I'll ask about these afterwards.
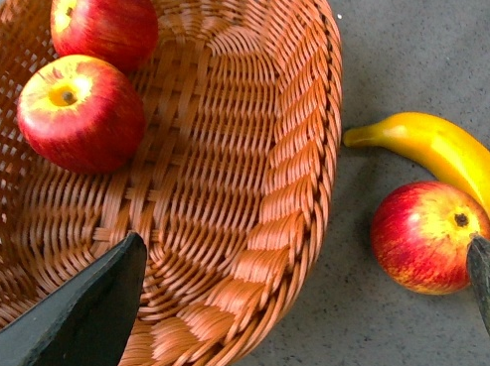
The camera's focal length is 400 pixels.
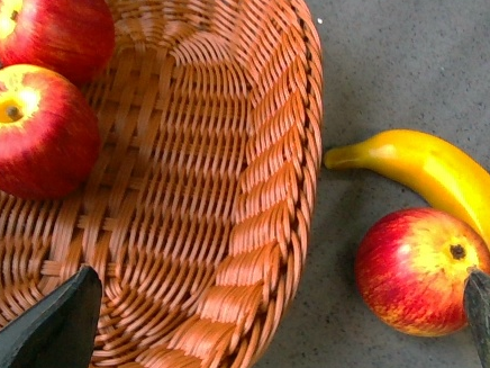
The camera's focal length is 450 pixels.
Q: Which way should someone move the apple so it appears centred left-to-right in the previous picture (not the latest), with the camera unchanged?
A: right
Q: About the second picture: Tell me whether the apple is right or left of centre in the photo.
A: left
